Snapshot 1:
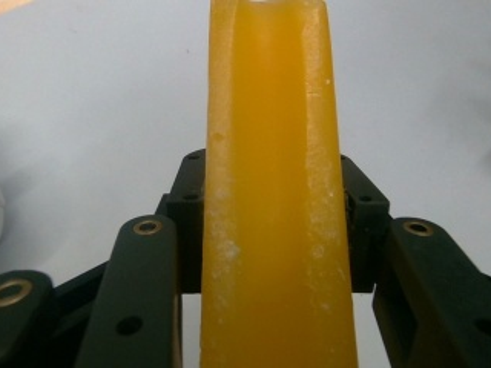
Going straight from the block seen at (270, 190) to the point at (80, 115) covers 23 cm.
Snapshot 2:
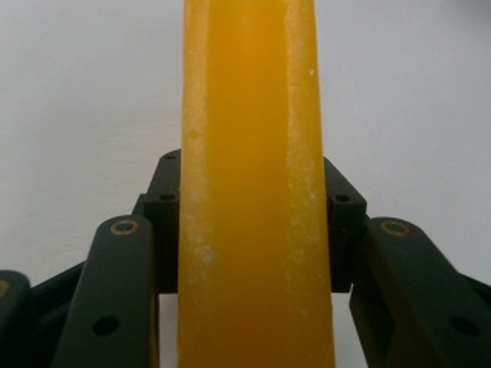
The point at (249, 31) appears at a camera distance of 8 cm.
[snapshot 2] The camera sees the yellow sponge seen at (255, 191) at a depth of 7 cm.
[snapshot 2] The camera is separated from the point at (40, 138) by 13 cm.
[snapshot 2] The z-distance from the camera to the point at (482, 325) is 5 cm.
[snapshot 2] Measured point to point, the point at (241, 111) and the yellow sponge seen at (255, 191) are 2 cm apart.
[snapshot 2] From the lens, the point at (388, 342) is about 7 cm away.
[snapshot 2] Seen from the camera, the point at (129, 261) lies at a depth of 6 cm.
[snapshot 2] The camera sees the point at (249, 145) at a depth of 8 cm.
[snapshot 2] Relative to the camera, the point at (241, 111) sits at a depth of 8 cm.
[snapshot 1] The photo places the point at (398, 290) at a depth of 7 cm.
